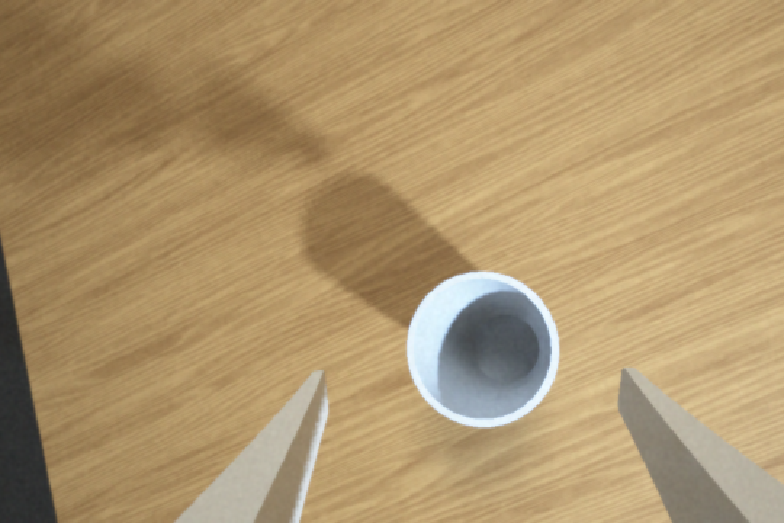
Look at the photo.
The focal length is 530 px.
vertical offset of the spot at pixel (357, 119) from the tool axis in the tool frame? A rough figure will do. Answer: up: 5 centimetres
Compute the distance along the gripper's forward axis from the finger tips to the spot at pixel (106, 488). A rough figure will do. Answer: 17 centimetres
How big is the gap between the gripper tips and the cup? A rough figure will do. Answer: 18 centimetres
